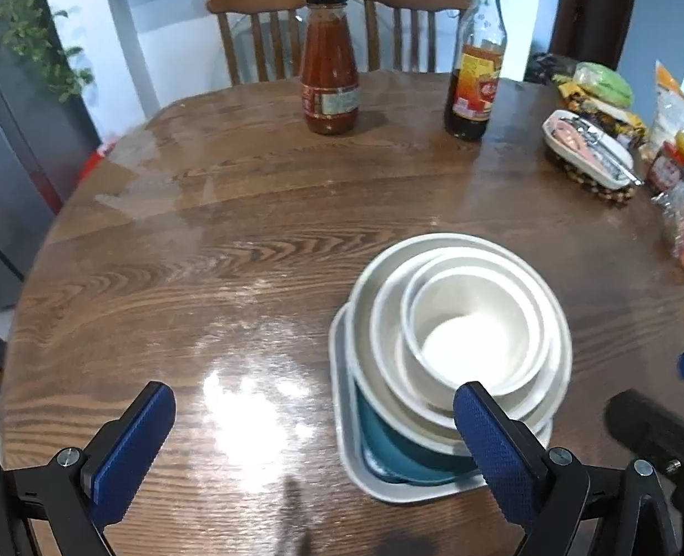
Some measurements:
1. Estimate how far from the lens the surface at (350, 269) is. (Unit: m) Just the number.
0.291
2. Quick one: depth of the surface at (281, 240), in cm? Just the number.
30.9
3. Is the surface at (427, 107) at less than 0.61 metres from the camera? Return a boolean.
True
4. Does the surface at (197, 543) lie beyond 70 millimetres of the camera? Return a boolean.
True
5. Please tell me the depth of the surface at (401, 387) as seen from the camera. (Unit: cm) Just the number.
16.4
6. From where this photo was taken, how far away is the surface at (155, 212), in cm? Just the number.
33.4
